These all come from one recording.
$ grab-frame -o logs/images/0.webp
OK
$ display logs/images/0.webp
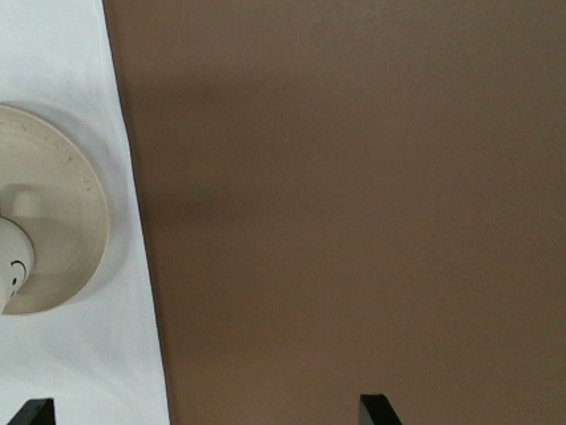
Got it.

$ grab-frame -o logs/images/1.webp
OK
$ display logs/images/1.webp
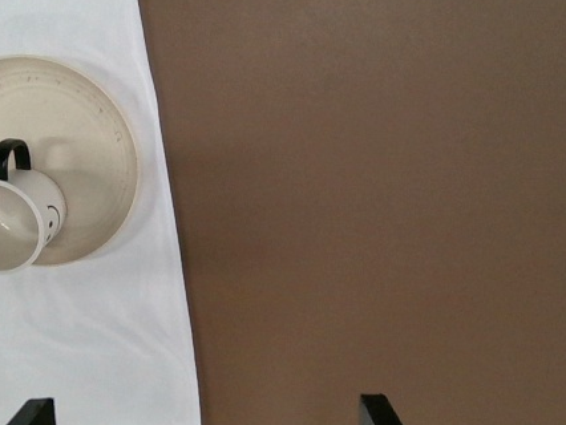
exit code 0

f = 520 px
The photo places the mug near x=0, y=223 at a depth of 54.9 cm.
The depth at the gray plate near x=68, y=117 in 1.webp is 53.2 cm.
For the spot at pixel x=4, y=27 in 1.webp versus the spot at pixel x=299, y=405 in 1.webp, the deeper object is the spot at pixel x=299, y=405 in 1.webp.
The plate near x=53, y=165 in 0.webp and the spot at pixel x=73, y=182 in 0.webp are 2.6 cm apart.
